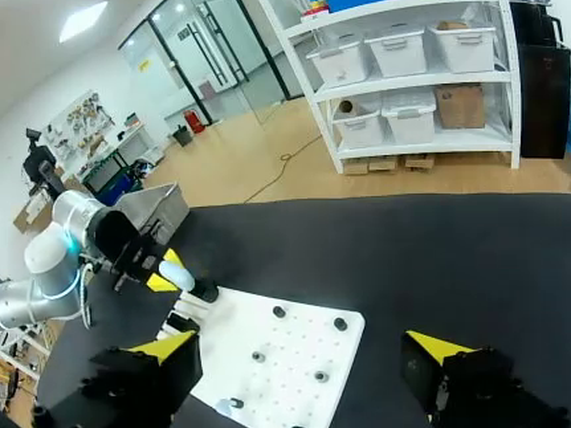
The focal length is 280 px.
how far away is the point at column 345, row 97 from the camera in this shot Roughly 1.46 m from the viewpoint.
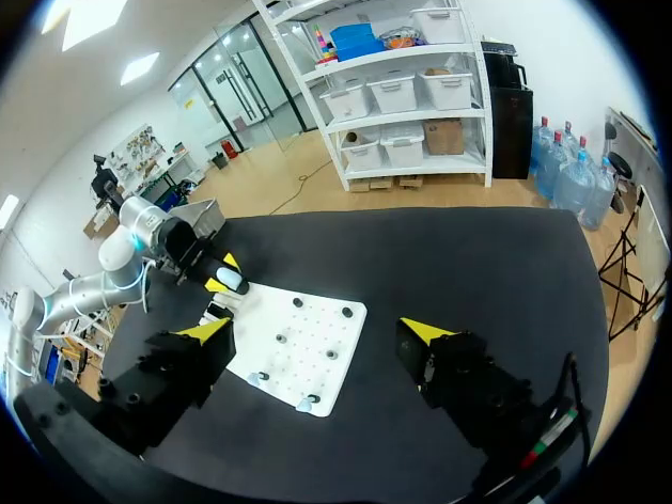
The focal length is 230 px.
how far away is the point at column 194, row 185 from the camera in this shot Roughly 3.36 m from the viewpoint.
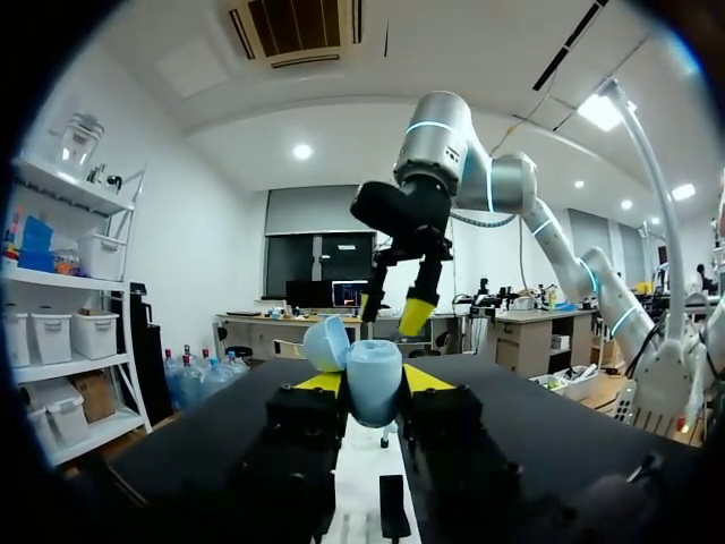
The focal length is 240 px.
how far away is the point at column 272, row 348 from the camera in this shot Roughly 2.76 m from the viewpoint.
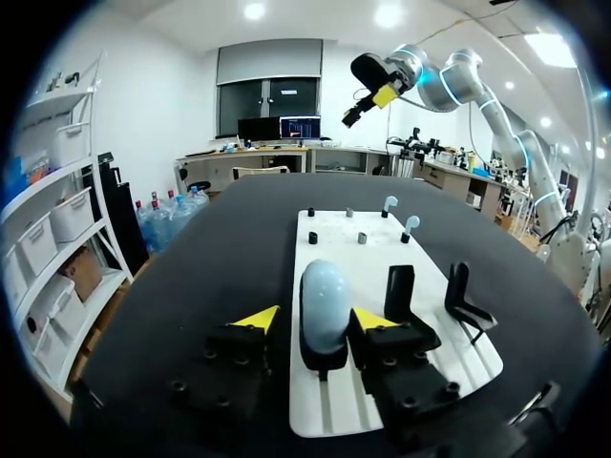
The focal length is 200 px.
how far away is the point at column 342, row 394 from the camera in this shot Roughly 0.09 m from the viewpoint.
